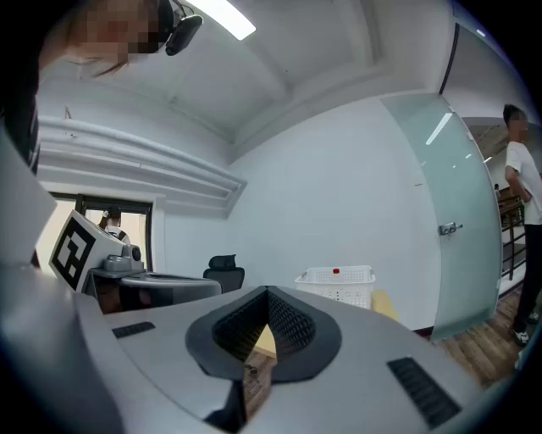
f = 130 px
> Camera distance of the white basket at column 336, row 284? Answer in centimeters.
Close to 48cm.
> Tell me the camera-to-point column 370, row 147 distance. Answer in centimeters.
Roughly 97cm.
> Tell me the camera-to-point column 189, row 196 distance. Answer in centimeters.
Roughly 159cm.
